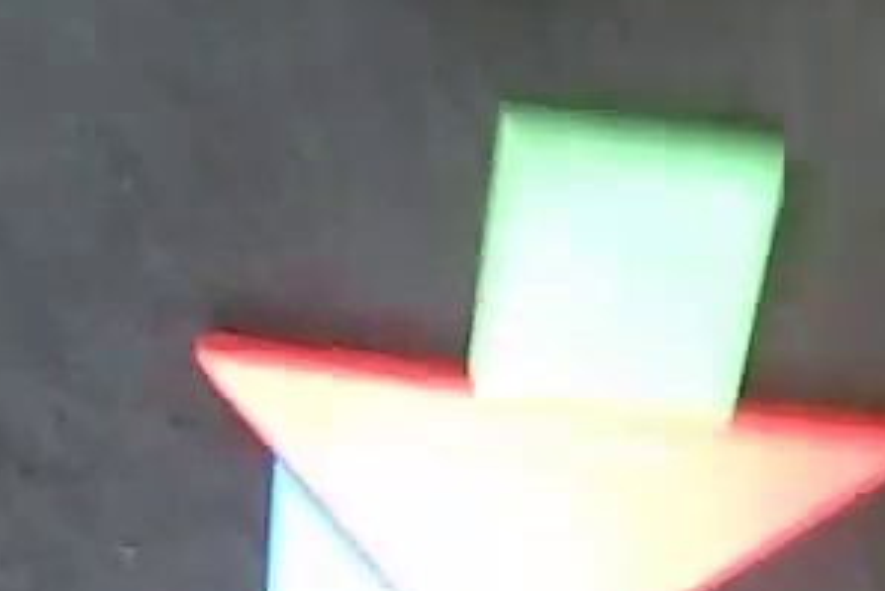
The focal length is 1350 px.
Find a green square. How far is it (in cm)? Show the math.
Pixel: (628, 253)
Edge pixels: (479, 245), (766, 276)
Apparent span = √((766 − 479)² + (276 − 245)²) = 289 px
Real span ≈ 3.5 cm
Distance from the camera = focal length × real span / apparent span = 1350 × 3.5 / 289 = 16.3 cm
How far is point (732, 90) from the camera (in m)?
0.167
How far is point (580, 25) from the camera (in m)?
0.165
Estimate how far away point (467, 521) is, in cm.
18.6
